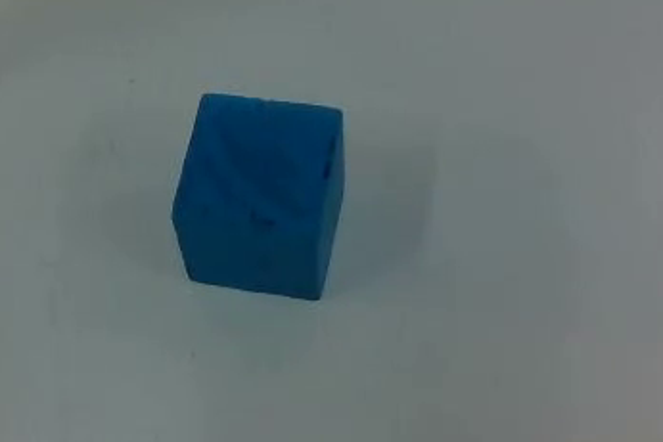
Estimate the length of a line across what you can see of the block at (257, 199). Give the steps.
Real size: about 6.8 cm
Endpoints: (244, 289), (273, 100)
Apparent size = sqrt((273 - 244)^2 + (289 - 100)^2) = 191 px
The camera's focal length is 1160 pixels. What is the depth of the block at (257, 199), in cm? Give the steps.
Depth = focal length * real size / apparent size = 1160 * 6.8 / 191 = 41.3 cm
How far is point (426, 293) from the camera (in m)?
0.418
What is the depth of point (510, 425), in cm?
39.5
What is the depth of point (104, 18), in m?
0.481
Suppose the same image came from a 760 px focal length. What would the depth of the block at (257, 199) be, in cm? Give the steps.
Depth = focal length * real size / apparent size = 760 * 6.8 / 191 = 27.1 cm
